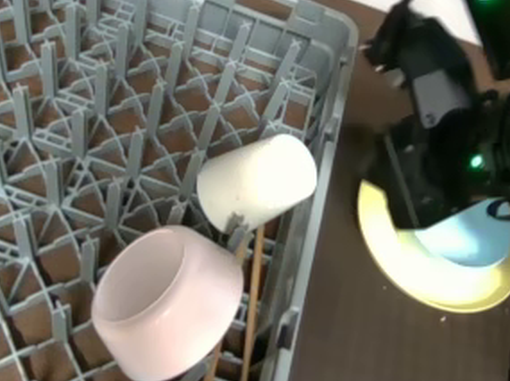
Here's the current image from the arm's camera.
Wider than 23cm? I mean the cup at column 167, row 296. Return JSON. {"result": false}
